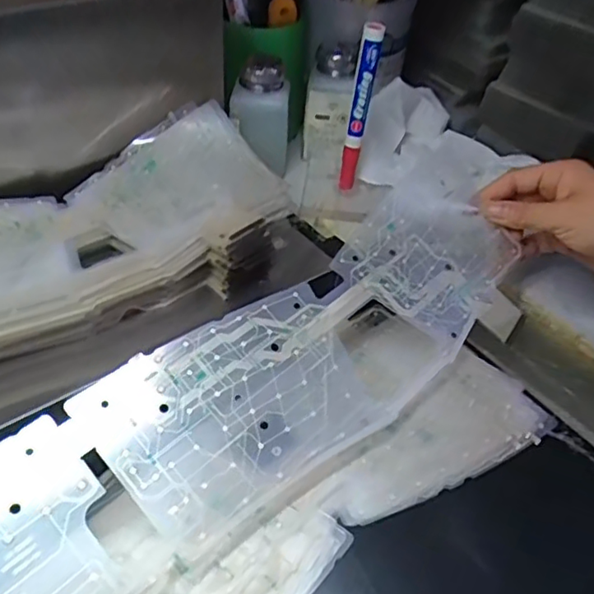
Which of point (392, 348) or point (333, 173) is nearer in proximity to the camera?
point (392, 348)

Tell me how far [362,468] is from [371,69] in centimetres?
31.3

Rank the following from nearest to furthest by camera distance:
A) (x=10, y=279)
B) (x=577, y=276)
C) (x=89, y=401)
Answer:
1. (x=89, y=401)
2. (x=10, y=279)
3. (x=577, y=276)

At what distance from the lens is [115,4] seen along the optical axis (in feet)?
1.430

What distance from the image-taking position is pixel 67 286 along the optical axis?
15.20 inches

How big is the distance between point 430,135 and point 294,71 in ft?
0.497

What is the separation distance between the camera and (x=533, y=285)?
47.7 cm

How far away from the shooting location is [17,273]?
39.1 cm

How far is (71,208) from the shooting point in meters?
0.446

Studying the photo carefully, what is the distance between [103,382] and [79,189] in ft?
0.697

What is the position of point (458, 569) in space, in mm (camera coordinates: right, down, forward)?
(85, 143, 310)

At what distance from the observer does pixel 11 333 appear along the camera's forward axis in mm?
366

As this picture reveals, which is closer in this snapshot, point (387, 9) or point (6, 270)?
point (6, 270)

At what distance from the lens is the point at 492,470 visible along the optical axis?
1.146 ft

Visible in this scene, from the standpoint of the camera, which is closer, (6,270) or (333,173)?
(6,270)

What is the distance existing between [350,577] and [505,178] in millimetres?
291

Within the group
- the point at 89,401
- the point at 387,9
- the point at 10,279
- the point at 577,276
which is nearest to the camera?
the point at 89,401

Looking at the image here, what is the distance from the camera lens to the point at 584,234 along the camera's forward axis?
39.2 cm

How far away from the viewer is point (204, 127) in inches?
19.70

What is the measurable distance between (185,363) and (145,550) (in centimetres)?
9.7

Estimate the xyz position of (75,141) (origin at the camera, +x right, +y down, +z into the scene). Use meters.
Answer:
(-0.175, -0.123, 0.465)

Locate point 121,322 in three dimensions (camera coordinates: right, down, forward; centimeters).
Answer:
(-12.5, 1.8, 42.1)

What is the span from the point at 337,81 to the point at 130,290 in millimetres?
284
